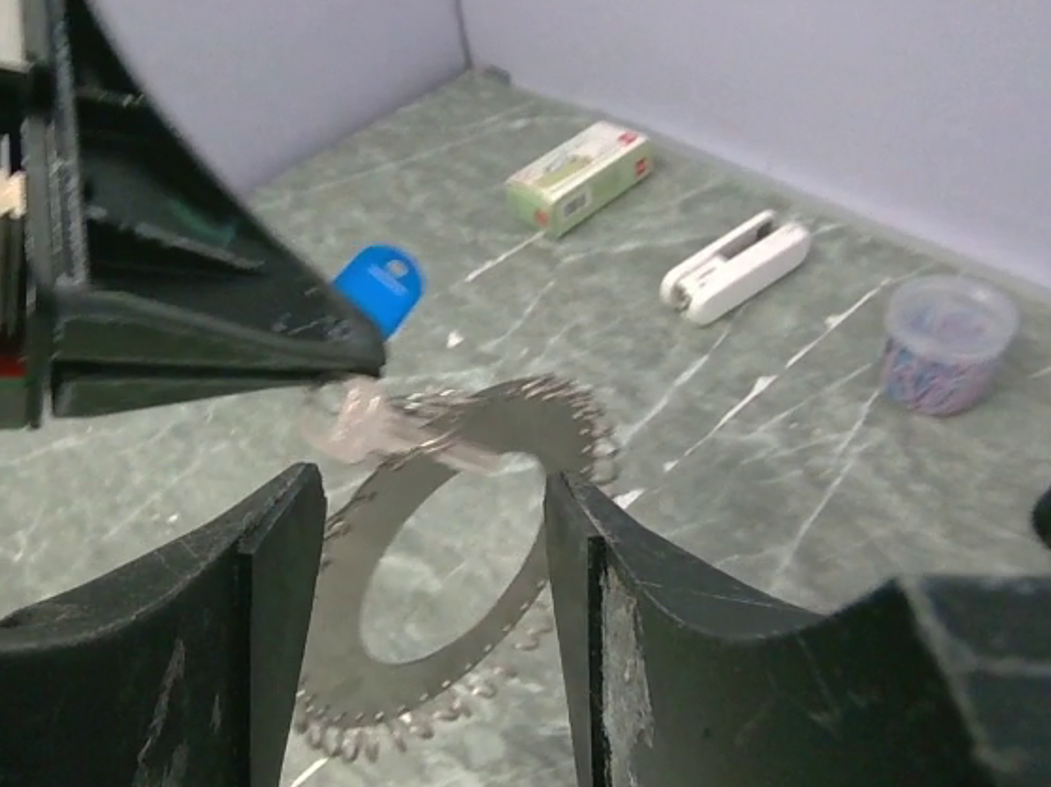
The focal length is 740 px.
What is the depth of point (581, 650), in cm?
10.1
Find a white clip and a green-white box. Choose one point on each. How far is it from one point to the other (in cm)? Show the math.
White clip: pixel (759, 253), depth ≈ 49.0 cm
Green-white box: pixel (588, 170), depth ≈ 57.7 cm
Difference in the image plane ≈ 12.8 cm
Depth difference = 57.7 - 49.0 = 8.7 cm
Straight-line distance = √(difference in the image plane² + depth difference²) = √(12.8² + 8.7²) = 15.5 cm
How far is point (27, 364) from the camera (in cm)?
15.3
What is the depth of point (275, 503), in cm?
11.8
